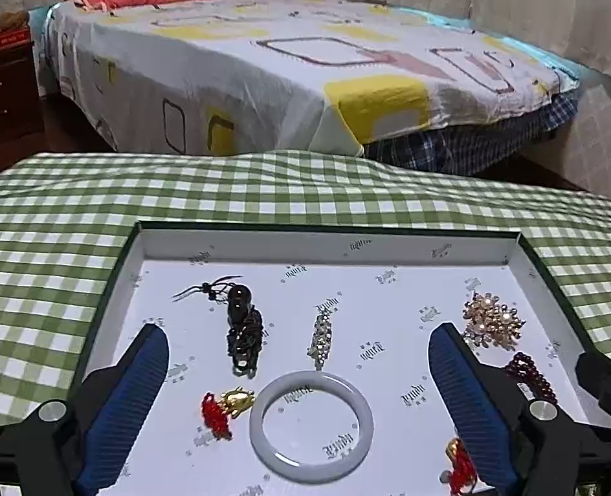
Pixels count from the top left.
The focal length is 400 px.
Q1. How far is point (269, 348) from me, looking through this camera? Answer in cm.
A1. 25.5

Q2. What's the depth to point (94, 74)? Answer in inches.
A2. 43.1

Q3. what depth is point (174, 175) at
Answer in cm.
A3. 40.4

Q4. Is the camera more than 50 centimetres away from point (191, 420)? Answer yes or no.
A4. no

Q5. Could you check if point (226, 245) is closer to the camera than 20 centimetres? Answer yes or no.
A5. no

